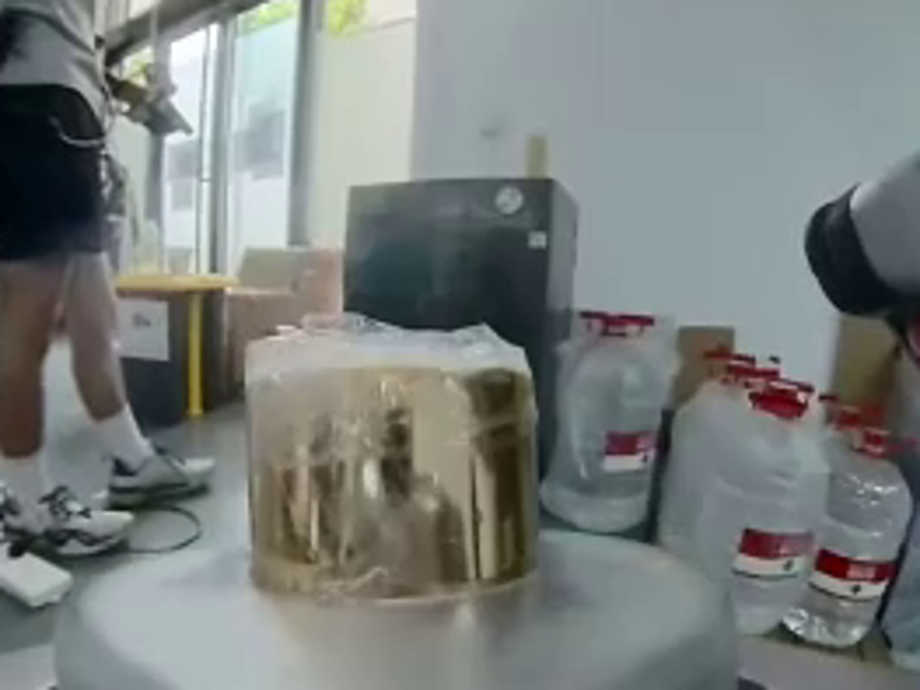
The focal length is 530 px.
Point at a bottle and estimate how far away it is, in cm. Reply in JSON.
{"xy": [596, 488], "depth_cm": 123.8}
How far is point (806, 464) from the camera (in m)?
0.840
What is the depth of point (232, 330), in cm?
218.9
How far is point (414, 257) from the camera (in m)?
1.391
